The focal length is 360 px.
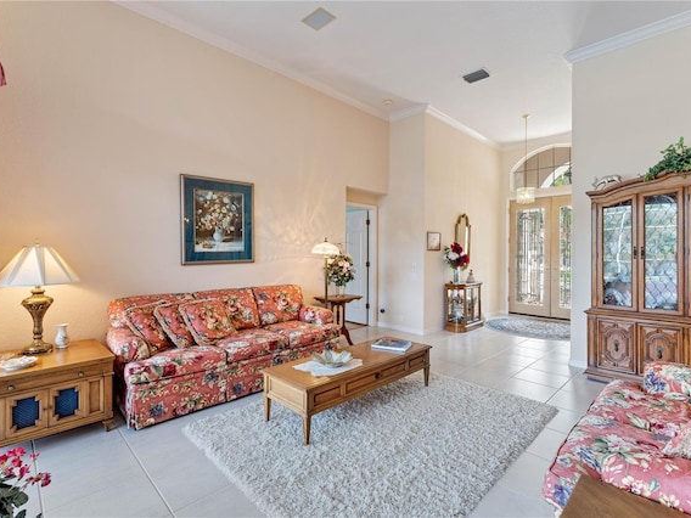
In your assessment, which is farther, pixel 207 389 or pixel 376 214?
pixel 376 214

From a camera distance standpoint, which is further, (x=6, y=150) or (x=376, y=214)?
(x=376, y=214)

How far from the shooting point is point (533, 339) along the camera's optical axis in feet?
18.4

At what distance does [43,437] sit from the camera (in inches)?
106

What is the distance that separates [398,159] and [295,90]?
216cm

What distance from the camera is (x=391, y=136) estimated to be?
21.2 ft

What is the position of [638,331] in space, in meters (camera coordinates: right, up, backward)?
(2.97, -0.73, -3.64)

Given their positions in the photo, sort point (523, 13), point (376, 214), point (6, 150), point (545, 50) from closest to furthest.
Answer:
point (6, 150)
point (523, 13)
point (545, 50)
point (376, 214)

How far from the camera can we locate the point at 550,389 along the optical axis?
3.59 m

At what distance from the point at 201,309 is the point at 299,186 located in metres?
2.27

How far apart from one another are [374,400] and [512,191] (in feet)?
20.8

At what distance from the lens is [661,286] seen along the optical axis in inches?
142

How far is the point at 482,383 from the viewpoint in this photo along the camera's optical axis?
12.3ft

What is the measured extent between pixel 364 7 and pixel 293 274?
320 cm

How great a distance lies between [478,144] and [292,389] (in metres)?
6.47

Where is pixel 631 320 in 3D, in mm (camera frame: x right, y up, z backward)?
(2930, -628, -3666)

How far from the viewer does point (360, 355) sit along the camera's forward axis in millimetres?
3207

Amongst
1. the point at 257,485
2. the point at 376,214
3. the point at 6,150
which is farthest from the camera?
the point at 376,214

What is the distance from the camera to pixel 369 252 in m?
6.63

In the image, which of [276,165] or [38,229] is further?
[276,165]

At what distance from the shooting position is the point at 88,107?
11.1 feet

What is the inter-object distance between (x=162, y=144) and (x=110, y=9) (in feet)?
4.11

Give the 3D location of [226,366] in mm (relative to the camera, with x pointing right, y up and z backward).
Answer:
(-1055, -961, -3277)
